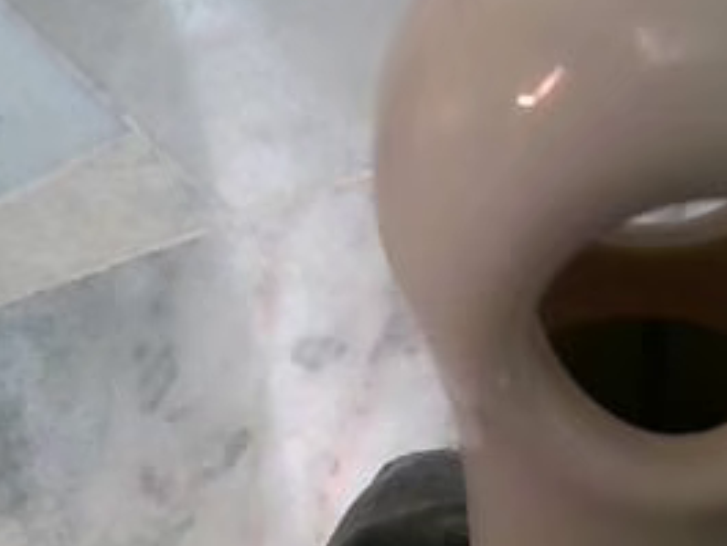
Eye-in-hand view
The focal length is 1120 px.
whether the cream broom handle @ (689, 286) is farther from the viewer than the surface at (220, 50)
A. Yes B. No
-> B
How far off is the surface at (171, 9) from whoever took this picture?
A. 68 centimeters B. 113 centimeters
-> A
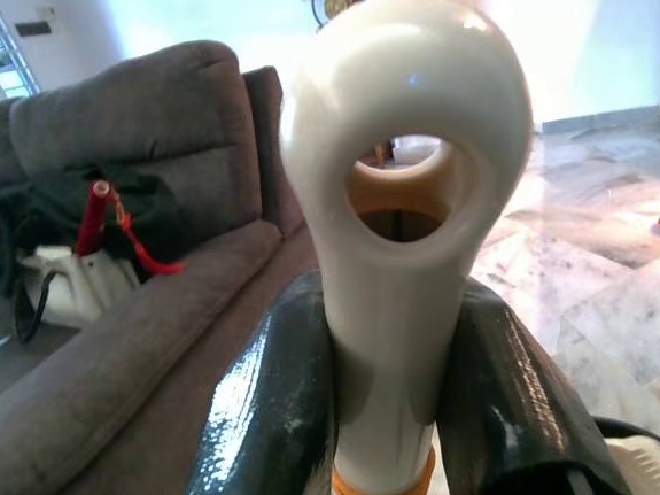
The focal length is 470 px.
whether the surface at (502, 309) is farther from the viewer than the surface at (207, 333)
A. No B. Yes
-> A
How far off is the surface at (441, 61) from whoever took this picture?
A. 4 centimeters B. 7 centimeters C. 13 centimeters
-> B
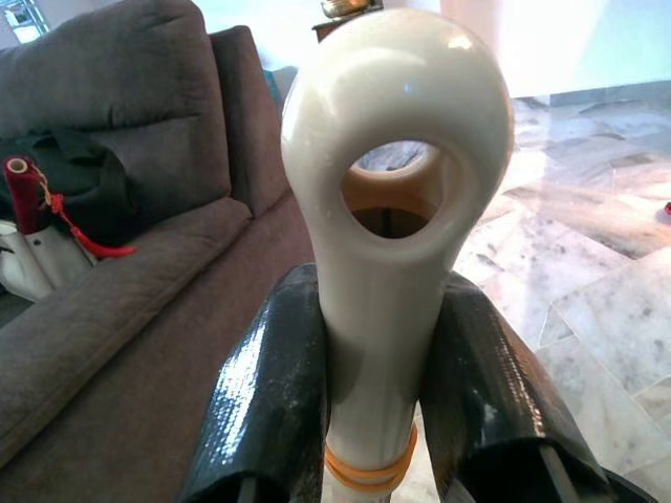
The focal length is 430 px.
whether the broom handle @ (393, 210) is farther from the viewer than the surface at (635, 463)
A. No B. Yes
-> A
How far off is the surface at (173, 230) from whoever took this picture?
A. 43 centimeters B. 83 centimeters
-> B
